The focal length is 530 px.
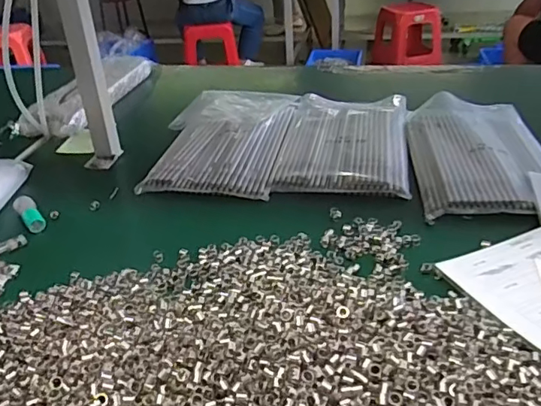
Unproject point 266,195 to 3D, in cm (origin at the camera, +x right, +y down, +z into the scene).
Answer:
(-0.6, -1.0, 70.9)

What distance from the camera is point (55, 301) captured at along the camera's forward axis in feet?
1.717

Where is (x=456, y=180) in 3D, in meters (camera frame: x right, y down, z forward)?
(0.241, -0.029, 0.687)

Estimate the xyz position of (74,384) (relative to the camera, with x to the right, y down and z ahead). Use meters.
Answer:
(-0.157, 0.145, 0.425)

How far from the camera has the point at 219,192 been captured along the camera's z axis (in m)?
0.718

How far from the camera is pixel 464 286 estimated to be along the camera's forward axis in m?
0.514

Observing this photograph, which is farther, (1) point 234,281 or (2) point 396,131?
(2) point 396,131

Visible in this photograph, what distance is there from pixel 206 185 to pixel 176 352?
315 mm

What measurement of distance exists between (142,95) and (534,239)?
2.728 feet

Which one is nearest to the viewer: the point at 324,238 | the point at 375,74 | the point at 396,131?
the point at 324,238

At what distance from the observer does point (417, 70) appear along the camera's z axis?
112.3cm

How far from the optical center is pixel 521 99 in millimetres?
979

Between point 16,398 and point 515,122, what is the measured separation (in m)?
0.777

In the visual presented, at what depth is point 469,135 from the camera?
2.586 ft

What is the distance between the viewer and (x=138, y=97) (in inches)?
44.27

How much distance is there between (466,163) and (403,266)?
237 mm

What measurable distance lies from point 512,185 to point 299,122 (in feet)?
1.138

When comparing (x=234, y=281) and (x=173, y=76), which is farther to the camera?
(x=173, y=76)

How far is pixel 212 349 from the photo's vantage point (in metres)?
0.441

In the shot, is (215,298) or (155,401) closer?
(155,401)

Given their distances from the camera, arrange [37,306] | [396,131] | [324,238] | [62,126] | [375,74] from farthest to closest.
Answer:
[375,74]
[62,126]
[396,131]
[324,238]
[37,306]

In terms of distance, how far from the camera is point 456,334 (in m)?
0.450

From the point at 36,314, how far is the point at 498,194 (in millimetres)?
540
